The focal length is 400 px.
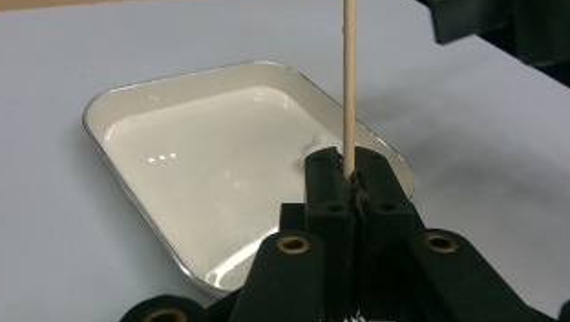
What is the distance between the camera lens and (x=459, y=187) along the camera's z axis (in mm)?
267

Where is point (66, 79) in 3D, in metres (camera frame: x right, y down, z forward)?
(-0.139, -0.052, 0.260)

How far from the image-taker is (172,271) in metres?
0.179

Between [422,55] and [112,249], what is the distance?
355 mm

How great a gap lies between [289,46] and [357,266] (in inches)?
12.04

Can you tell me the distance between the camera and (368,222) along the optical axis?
3.00 inches

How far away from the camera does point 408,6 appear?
51.6cm

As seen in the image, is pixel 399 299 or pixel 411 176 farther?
pixel 411 176

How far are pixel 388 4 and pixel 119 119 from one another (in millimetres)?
389

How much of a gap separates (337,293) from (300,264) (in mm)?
15

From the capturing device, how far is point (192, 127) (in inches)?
9.82

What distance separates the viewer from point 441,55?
16.70 inches

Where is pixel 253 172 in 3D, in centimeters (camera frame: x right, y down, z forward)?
(-1.8, 0.7, 23.2)

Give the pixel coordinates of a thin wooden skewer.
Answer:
[349,59]

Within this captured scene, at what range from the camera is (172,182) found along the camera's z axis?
0.705ft

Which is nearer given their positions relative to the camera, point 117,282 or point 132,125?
point 117,282

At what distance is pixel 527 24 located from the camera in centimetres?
12.9

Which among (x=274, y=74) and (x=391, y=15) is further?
(x=391, y=15)
